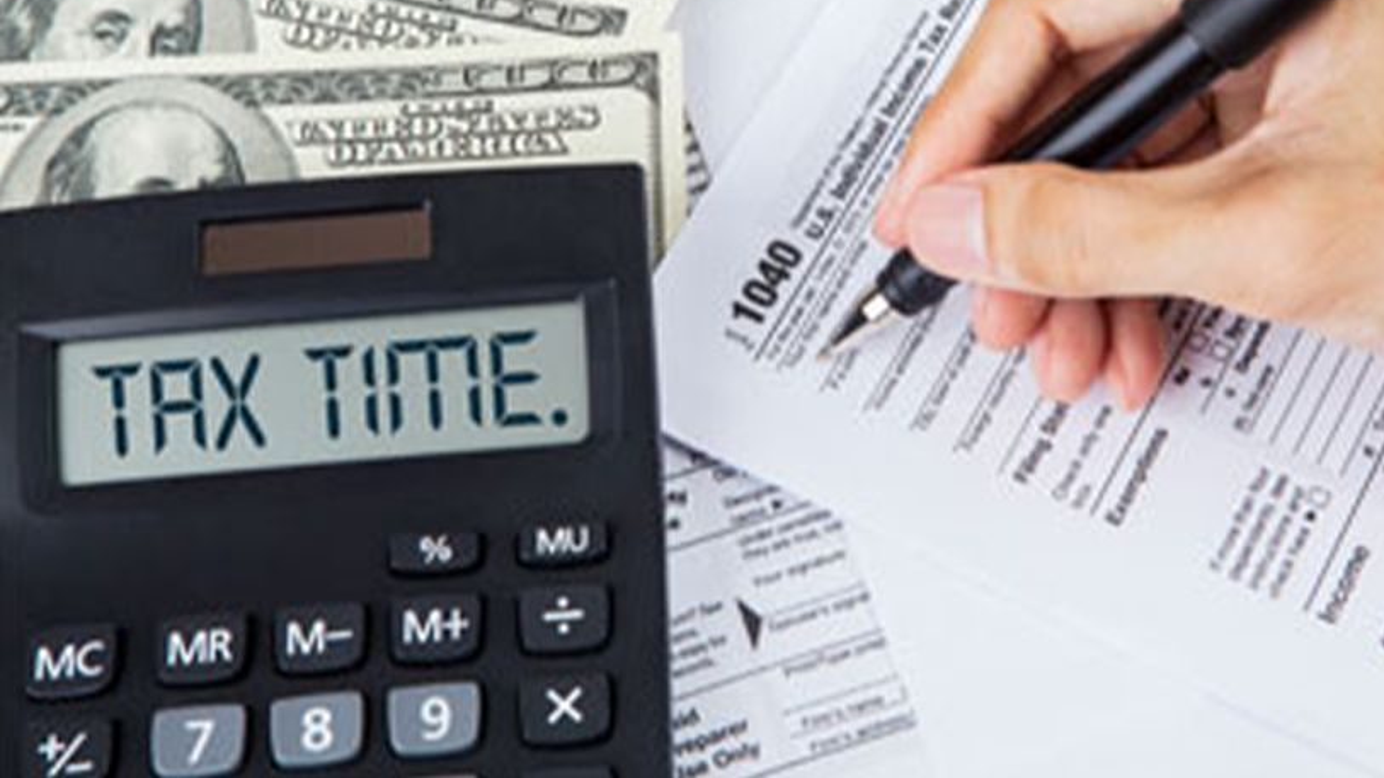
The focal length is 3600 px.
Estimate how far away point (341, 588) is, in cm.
53.2
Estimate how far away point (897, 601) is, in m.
0.556
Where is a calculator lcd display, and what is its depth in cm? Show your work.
Position in the image: (322, 394)
Edges: (57, 419), (588, 368)
Size in pixels = √((588 − 57)² + (419 − 368)²) = 533 px
Physical size ≈ 8.0 cm
Distance from the camera = focal length × physical size / size in pixels = 3600 × 8.0 / 533 = 54.0 cm
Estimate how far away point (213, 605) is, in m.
0.531
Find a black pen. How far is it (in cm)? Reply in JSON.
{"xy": [1252, 2], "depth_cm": 52.3}
